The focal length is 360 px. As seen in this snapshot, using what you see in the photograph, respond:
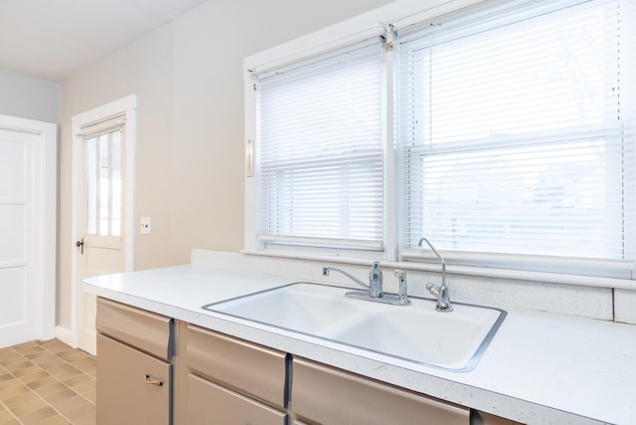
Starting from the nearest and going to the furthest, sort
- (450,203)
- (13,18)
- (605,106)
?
(605,106)
(450,203)
(13,18)

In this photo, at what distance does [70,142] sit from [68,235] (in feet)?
2.95

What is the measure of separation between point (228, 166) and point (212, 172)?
149mm

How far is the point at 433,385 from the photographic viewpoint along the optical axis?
74cm

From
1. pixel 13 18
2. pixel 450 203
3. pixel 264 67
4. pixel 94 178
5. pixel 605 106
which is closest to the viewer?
pixel 605 106

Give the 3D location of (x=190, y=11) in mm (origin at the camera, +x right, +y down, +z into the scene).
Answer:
(-854, -1342, 2375)

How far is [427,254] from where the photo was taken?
1.45 m

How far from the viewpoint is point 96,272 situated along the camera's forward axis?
3.13 meters

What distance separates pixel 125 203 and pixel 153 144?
0.57 metres

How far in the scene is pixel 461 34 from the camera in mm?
1389

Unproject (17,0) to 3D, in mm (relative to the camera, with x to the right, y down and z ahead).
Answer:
(-1899, -1337, 2244)

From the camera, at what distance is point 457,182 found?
4.59 ft

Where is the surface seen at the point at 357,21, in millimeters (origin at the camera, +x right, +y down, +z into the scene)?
(179, -869, 1618)

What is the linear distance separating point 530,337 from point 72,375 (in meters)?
3.18

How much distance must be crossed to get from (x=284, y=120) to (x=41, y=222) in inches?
121

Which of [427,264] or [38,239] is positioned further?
[38,239]

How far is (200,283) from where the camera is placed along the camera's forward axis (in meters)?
1.69

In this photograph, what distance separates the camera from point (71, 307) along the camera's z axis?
3.39 meters

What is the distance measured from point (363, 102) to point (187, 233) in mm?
1469

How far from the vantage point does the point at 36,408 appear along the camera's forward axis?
2.28m

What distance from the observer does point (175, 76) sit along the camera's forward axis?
97.0 inches

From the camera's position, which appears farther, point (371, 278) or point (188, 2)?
point (188, 2)
